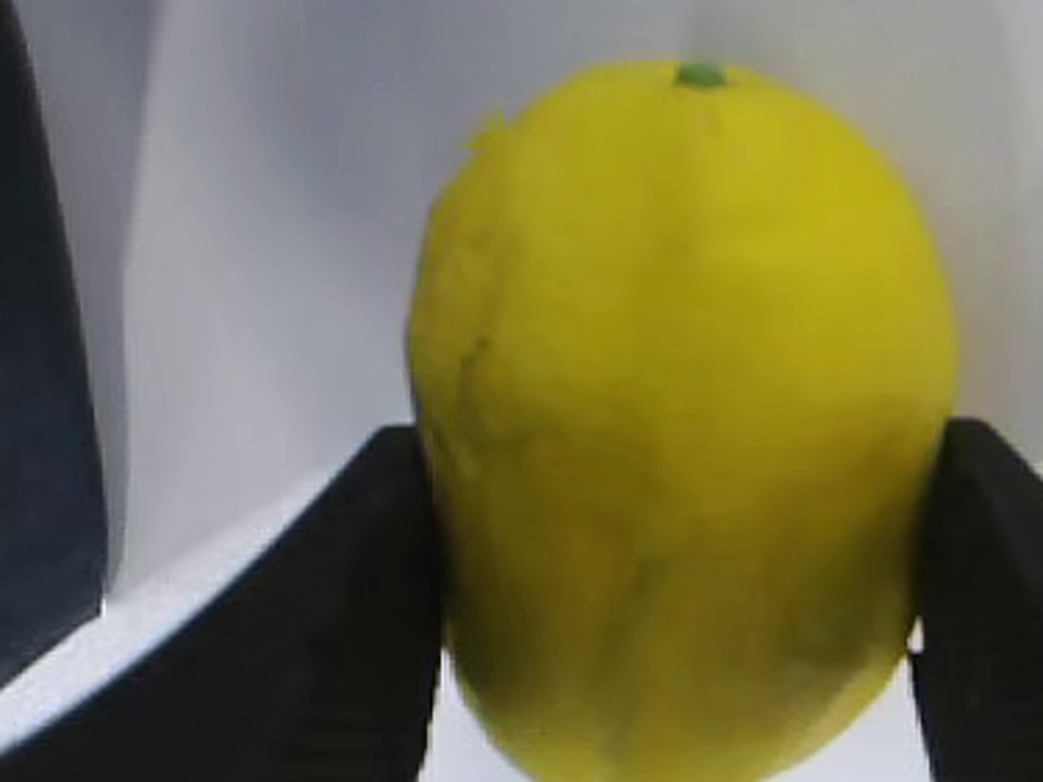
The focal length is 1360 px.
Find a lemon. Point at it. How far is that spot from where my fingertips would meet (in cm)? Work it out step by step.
Where the fingertips would meet: at (676, 517), depth ≈ 12.1 cm
Lemon: at (686, 353), depth ≈ 10.2 cm
Ahead = object depth - fingertip depth = 10.2 - 12.1 = -1.9 cm
Right of the fingertips ≈ 0.1 cm
Down from the fingertips ≈ -1.6 cm
Straight-line distance = sqrt(ahead^2 + right^2 + down^2) = sqrt((-1.9)^2 + 0.1^2 + (-1.6)^2) = 2.5 cm
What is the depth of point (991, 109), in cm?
12.7
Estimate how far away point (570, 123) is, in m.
0.113
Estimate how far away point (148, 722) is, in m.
0.074
